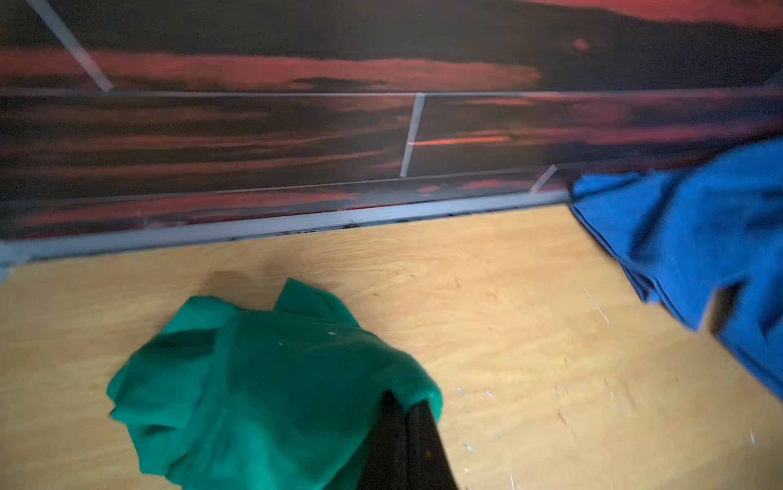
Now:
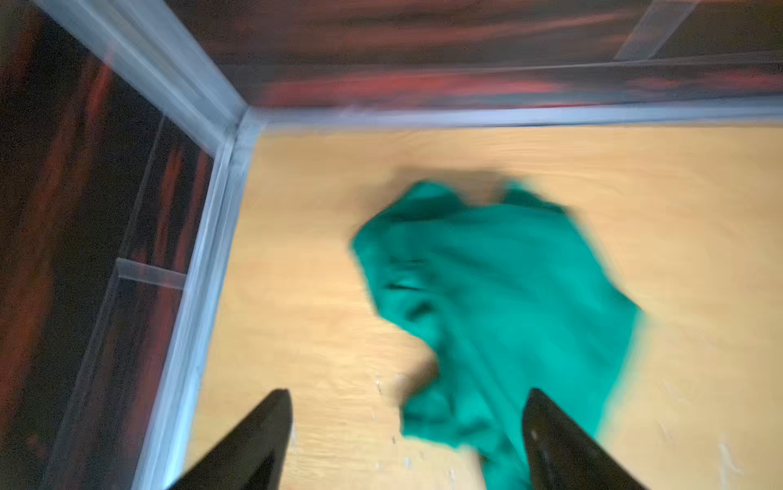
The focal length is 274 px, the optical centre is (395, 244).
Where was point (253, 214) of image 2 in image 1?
out of view
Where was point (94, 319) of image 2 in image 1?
out of view
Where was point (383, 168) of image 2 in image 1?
[193, 292]
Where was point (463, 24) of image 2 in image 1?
[247, 157]
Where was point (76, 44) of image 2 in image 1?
out of view
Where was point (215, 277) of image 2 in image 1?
out of view
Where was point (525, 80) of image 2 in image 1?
[330, 192]
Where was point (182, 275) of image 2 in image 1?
out of view
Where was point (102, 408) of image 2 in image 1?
out of view
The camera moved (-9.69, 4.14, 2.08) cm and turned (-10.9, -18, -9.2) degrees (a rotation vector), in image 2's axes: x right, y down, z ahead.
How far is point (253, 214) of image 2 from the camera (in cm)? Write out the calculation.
Same point in image 1: out of view, so can't triangulate
Depth ≈ 30.8 cm
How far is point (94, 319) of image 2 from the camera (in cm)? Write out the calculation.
Same point in image 1: out of view, so can't triangulate
Depth ≈ 23.8 cm
